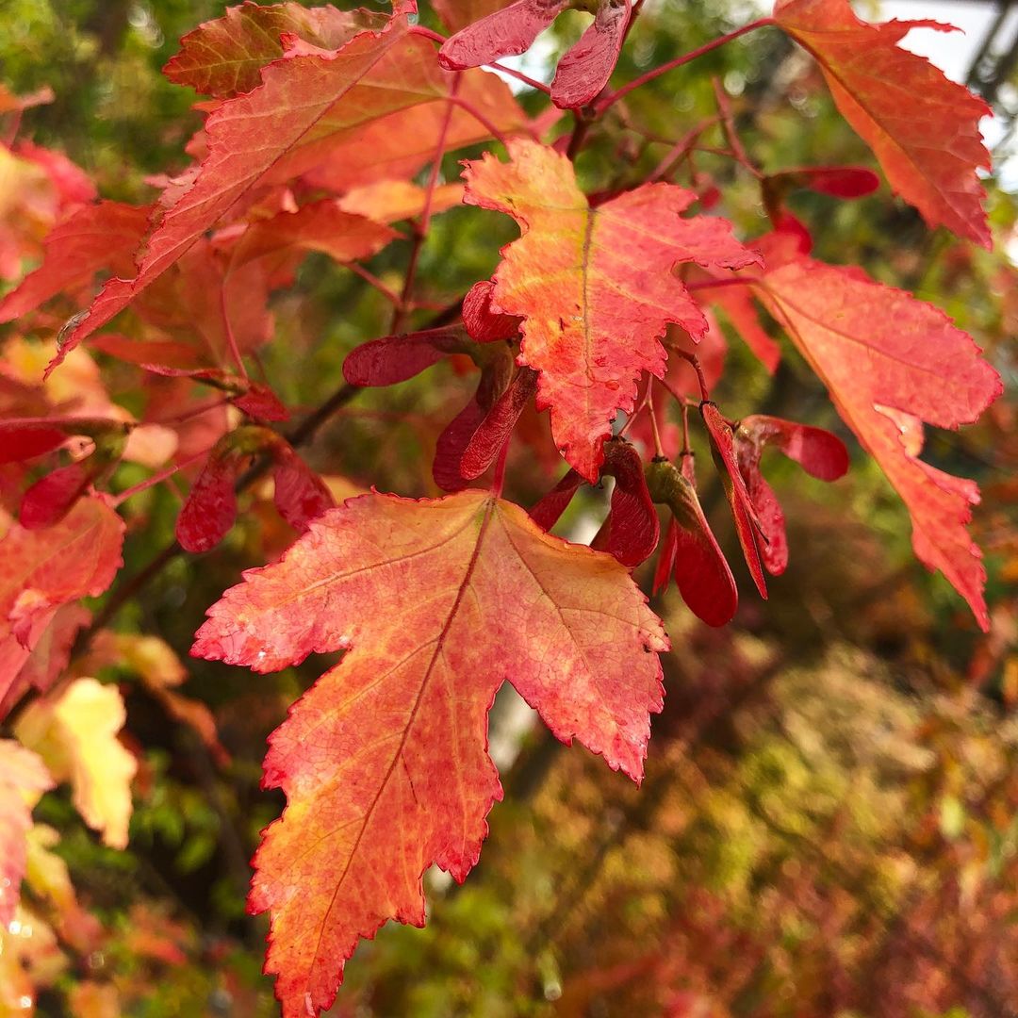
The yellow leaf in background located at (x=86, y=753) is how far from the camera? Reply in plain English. It's roughly 261 millimetres from the lens.
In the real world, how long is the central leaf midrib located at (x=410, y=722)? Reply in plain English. About 64 millimetres.
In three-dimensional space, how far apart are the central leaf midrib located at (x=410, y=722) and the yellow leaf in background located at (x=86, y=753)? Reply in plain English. They're about 146 millimetres apart.
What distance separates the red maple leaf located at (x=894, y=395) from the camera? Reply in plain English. It's 167 millimetres away.
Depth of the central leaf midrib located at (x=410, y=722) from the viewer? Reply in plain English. I'd estimate 143 millimetres.
